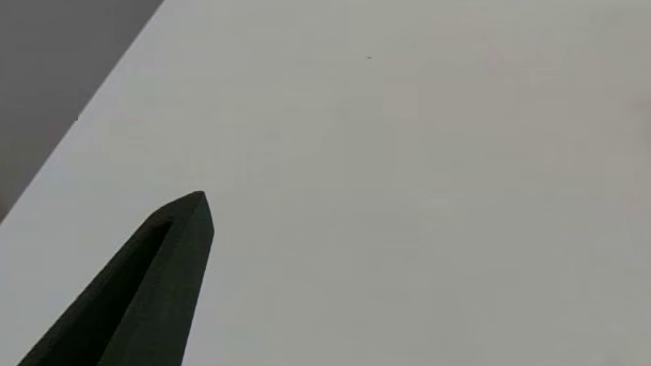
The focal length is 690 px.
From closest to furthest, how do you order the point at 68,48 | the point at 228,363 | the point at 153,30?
the point at 228,363 → the point at 153,30 → the point at 68,48

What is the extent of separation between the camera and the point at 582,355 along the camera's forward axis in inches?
12.44

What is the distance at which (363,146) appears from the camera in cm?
44.3

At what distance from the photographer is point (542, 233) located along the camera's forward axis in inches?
15.01

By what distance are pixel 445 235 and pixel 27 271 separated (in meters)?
0.22

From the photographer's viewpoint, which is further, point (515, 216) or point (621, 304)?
point (515, 216)

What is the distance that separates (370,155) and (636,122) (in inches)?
7.48

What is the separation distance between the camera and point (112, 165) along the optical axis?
1.426 feet

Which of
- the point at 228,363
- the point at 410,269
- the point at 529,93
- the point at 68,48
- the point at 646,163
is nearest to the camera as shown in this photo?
the point at 228,363

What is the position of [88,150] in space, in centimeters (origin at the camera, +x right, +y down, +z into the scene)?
(-14.1, -1.8, 44.6)

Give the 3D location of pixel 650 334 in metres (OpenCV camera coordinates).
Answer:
(0.164, 0.076, 0.324)

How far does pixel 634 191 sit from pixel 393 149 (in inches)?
6.04

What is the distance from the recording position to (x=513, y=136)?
0.45m

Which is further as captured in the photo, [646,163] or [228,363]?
[646,163]

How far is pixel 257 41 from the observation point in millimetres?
541

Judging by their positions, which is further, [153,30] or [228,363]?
[153,30]

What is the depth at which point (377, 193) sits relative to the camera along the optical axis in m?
0.41

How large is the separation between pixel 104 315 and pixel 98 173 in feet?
1.16

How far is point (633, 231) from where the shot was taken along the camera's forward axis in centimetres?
38.0

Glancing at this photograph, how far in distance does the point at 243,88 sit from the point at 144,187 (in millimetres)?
113

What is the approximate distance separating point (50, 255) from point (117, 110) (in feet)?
0.42

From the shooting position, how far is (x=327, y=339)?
13.04 inches

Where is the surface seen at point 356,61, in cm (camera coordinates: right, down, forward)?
(2.5, -8.9, 52.0)
